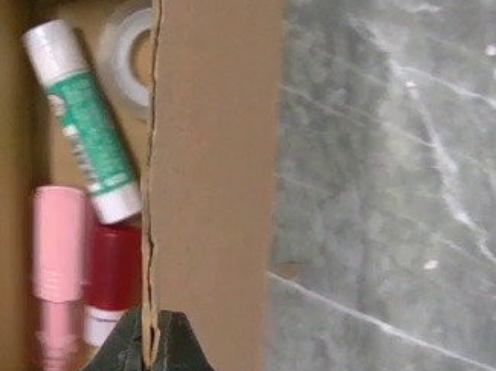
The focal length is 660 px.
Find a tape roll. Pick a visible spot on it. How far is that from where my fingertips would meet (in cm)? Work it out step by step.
Where the fingertips would meet: at (157, 329), depth ≈ 14.9 cm
Tape roll: at (128, 23), depth ≈ 26.6 cm
Forward = object depth − fingertip depth = 26.6 − 14.9 = 11.7 cm
Right of the fingertips ≈ -1.6 cm
Down from the fingertips ≈ -10.8 cm
Straight-line distance = √(forward² + right² + down²) = √(11.7² + (-1.6)² + (-10.8)²) = 16.0 cm
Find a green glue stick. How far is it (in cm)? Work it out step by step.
Pixel: (55, 57)
Edges: (43, 25), (126, 217)
Span in the image = √((126 − 43)² + (217 − 25)²) = 209 px
True span ≈ 8.1 cm
Distance from the camera = focal length × true span / span in the image = 660 × 8.1 / 209 = 25.6 cm
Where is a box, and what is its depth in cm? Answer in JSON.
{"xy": [222, 64], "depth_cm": 18.9}
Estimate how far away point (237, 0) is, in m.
0.195
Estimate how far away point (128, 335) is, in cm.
12.5
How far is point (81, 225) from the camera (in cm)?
27.5
